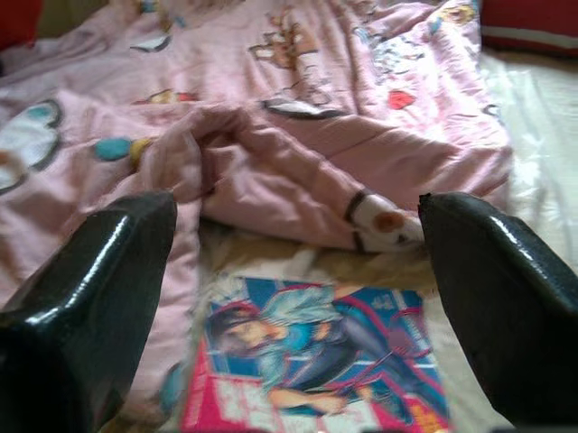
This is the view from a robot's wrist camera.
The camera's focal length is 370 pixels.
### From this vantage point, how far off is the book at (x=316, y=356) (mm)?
Looking through the camera, the book at (x=316, y=356) is about 302 millimetres away.

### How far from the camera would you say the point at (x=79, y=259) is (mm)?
The picture puts the point at (x=79, y=259) at a depth of 61 millimetres.

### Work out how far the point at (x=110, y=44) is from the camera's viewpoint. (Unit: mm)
The camera's distance to the point at (x=110, y=44) comes out to 702 millimetres.

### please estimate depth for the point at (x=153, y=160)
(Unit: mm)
The range from the camera to the point at (x=153, y=160) is 373 millimetres.

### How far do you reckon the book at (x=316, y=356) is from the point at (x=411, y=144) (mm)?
The vector from the book at (x=316, y=356) to the point at (x=411, y=144) has a length of 265 millimetres.

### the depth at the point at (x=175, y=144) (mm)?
Seen from the camera, the point at (x=175, y=144) lies at a depth of 371 millimetres.

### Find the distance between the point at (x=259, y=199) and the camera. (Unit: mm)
The scene depth at the point at (x=259, y=199) is 385 millimetres.

